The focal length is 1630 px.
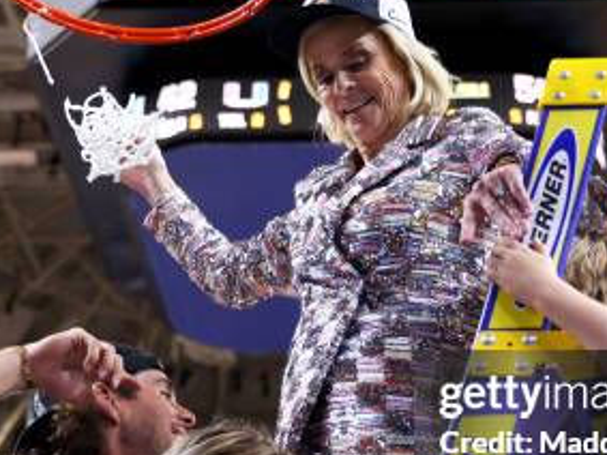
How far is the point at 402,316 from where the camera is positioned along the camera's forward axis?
2.34m

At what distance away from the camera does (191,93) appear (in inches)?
206

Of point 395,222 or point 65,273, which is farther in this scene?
point 65,273

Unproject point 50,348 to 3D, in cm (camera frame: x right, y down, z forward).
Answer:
(-37, 18, 237)

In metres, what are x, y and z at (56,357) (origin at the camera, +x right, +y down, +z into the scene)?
(-0.36, 0.19, 2.38)

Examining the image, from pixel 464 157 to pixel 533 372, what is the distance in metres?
0.44

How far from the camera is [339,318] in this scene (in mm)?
2355

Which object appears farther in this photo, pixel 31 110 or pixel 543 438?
pixel 31 110

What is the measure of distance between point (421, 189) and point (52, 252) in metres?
11.9

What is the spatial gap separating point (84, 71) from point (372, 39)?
2903 millimetres

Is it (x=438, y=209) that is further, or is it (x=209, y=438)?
(x=438, y=209)

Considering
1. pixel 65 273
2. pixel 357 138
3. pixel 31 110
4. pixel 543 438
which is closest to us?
pixel 543 438

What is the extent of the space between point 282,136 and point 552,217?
2.99 metres

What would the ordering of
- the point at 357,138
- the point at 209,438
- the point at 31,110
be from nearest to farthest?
the point at 209,438 → the point at 357,138 → the point at 31,110

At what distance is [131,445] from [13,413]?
12033 mm

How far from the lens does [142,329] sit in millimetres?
15107

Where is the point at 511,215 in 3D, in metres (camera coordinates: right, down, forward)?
(0.28, -0.02, 2.19)

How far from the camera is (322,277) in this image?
2.42 meters

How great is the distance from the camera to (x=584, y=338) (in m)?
2.04

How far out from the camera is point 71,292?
14.4 meters

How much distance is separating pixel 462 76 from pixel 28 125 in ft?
22.5

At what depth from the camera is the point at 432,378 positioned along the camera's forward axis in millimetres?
2311

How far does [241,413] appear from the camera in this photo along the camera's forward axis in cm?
1694
